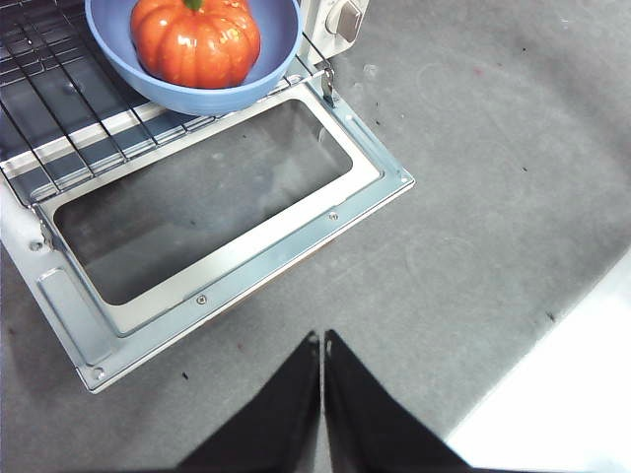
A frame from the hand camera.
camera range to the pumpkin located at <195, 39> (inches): 11.4
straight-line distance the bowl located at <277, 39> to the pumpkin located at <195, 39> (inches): 2.8
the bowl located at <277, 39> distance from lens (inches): 13.2
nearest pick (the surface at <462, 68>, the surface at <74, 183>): surface at <74, 183>
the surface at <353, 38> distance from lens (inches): 16.5
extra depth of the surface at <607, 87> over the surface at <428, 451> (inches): 20.2
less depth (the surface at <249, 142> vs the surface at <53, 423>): surface at <53, 423>
